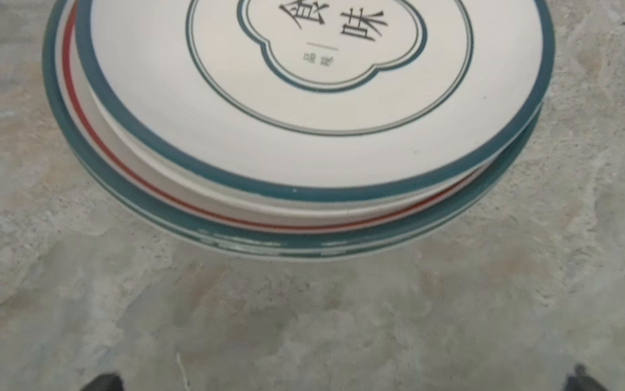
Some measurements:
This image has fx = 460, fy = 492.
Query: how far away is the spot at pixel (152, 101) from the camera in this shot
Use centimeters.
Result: 15.0 centimeters, roughly.
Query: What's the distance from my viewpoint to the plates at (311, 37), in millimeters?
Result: I'd estimate 181 millimeters.
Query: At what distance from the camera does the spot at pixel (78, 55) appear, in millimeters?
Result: It's 165 millimeters away.
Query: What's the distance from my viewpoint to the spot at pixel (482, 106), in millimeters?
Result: Depth: 157 millimeters.
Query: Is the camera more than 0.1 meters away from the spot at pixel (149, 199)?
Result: Yes
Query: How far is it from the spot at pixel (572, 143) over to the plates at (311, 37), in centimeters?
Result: Just about 12.4 centimeters.
